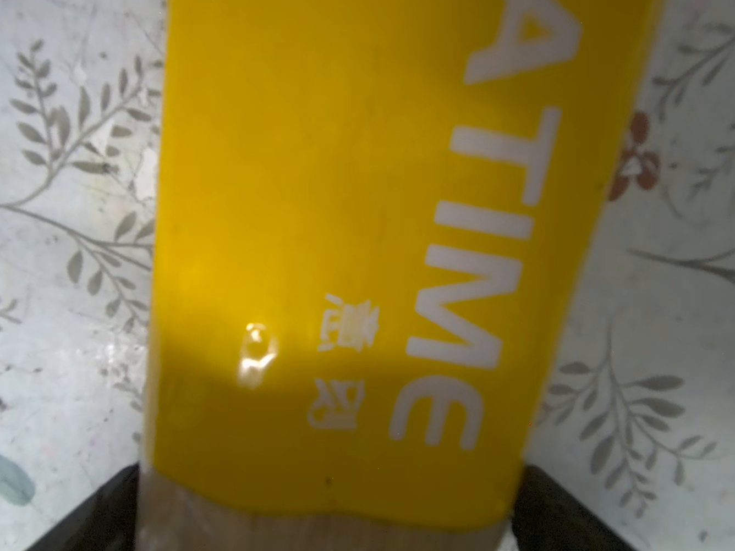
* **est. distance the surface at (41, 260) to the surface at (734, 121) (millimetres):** 160
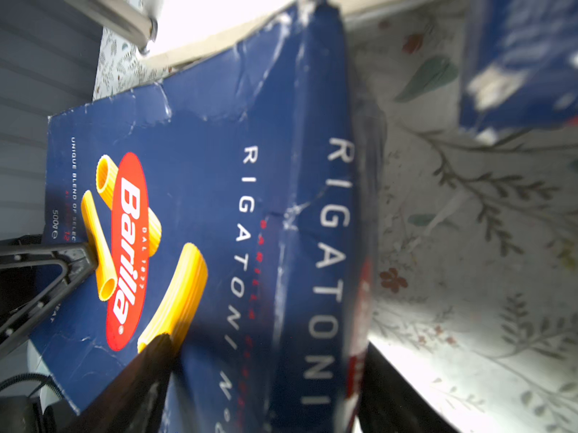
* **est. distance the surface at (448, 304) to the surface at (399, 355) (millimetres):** 40
